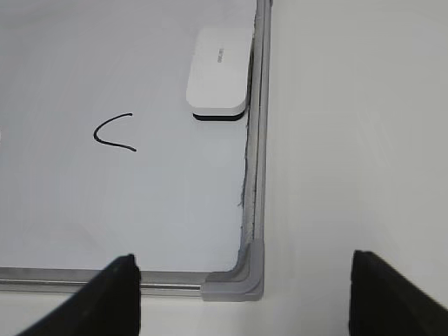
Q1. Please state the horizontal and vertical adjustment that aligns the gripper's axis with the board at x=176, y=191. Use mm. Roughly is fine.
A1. 58 mm left, then 92 mm down

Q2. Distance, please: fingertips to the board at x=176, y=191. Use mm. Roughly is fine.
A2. 289 mm

